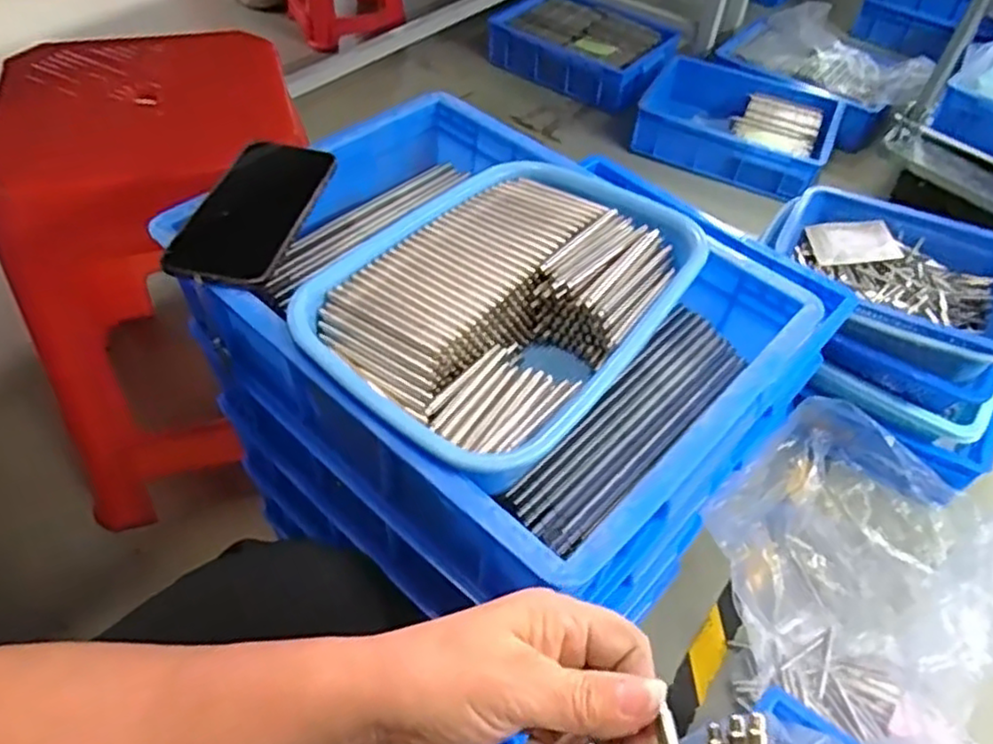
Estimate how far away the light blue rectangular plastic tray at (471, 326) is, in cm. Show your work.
Edges: (592, 176), (382, 421)
Real size ≈ 23.8 cm
Size in pixels = √((592 − 382)² + (421 − 176)²) = 323 px
Focal length ≈ 690 px
Depth = focal length × real size ÷ size in pixels = 690 × 23.8 ÷ 323 = 50.8 cm
